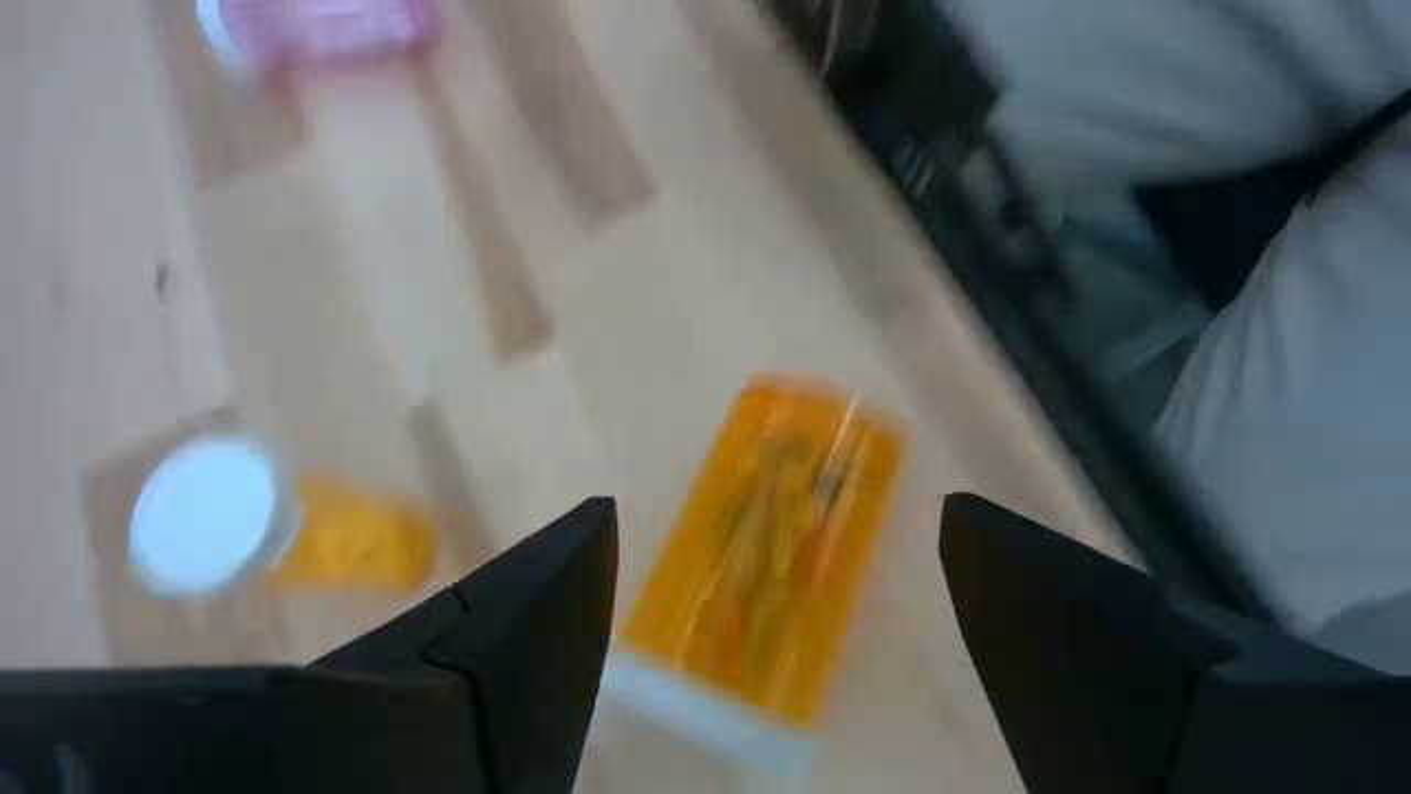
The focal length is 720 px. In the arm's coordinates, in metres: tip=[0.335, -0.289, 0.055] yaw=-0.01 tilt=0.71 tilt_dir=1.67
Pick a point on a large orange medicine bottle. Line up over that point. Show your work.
Large orange medicine bottle: at (761, 550)
Going straight down, the gripper lands at: (782, 574)
Gap right in the image ≈ -0.005 m
Gap up in the image ≈ 0.006 m
Image right, in the arm's axes = (cos(yaw), sin(yaw)) = (cos(-0.01), sin(-0.01)) = (1.000, -0.010)
Image up, in the arm's axes = (-sin(yaw), cos(yaw)) = (0.010, 1.000)
Move = gap right * image right + gap up * image up = -0.005 * (1.000, -0.010) + 0.006 * (0.010, 1.000) = (-0.005, 0.006) m
Goal = tip + move = (0.335, -0.289) + (-0.005, 0.006) = (0.330, -0.283) m
Length of the move = sqrt((-0.005)^2 + 0.006^2) = 0.008 m
Already lined up (within 0.02 m)? 0.008 < 0.02, so yes
